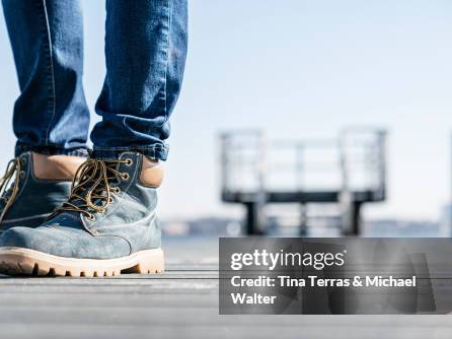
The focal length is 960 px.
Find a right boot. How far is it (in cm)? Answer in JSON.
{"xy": [0, 215], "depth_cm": 147.3}
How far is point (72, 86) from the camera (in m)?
1.49
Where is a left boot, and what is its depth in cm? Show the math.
Location: (94, 225)
Edge pixels: (1, 272), (161, 179)
Size in the image = sqrt((161 - 1)**2 + (272 - 179)**2) = 185 px
True size ~ 26.0 cm
Distance = focal length * true size / size in the image = 960 * 26.0 / 185 = 134.9 cm
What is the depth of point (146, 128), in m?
1.37
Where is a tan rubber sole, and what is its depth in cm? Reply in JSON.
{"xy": [74, 264], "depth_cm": 128.5}
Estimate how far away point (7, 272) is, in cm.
127.2
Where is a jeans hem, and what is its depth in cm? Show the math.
Location: (142, 149)
Edge pixels: (93, 151), (168, 151)
Size in the image = 168 - 93 = 75 px
True size ~ 10.8 cm
Distance = focal length * true size / size in the image = 960 * 10.8 / 75 = 138.2 cm
